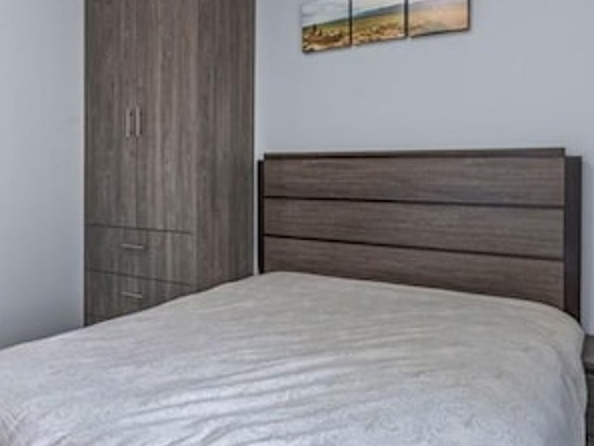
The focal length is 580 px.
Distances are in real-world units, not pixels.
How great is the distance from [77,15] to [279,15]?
1166 millimetres

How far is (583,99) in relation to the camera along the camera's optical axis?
8.38 ft

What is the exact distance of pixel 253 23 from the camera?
10.7ft

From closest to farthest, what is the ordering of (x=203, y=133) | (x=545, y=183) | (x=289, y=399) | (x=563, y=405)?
(x=289, y=399)
(x=563, y=405)
(x=545, y=183)
(x=203, y=133)

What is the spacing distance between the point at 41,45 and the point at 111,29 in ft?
1.32

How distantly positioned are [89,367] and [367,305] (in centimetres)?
118

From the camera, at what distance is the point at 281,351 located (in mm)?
1667

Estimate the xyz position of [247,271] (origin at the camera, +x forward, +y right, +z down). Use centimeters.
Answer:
(330, -30, 27)

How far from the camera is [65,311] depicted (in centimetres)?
318

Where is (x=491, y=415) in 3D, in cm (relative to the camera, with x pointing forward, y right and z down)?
(129, 38, 39)

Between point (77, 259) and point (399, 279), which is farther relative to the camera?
point (77, 259)

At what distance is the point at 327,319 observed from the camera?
2076mm

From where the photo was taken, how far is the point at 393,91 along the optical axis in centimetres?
292

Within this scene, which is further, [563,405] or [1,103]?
[1,103]

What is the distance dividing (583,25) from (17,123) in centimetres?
264

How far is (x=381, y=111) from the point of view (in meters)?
2.96

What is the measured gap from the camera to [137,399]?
1.24 metres

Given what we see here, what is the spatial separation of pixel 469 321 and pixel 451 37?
4.54 ft

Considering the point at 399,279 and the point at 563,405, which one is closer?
the point at 563,405

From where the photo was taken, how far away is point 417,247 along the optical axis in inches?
107

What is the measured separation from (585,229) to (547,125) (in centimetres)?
45

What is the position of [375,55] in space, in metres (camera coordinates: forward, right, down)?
(2.95, 0.37, -0.85)

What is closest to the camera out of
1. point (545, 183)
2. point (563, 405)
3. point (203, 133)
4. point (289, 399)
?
point (289, 399)
